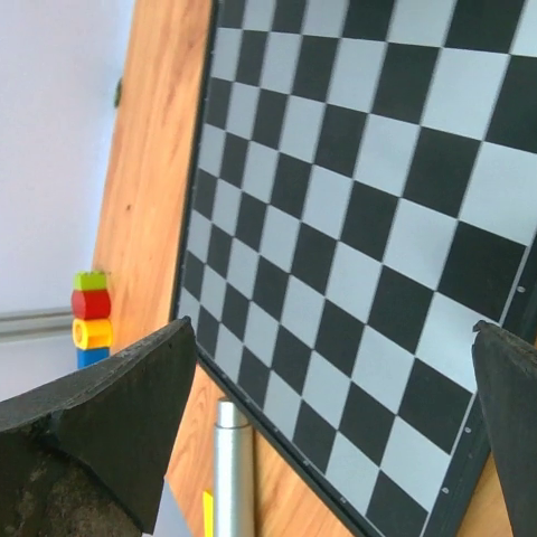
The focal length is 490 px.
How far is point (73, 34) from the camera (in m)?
0.526
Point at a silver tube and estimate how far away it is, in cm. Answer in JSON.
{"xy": [233, 427], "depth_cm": 37.8}
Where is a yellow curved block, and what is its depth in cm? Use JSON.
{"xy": [91, 330], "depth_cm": 62.1}
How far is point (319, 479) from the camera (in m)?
0.305
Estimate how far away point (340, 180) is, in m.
0.274
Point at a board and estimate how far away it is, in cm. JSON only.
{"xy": [411, 118], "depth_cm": 23.5}
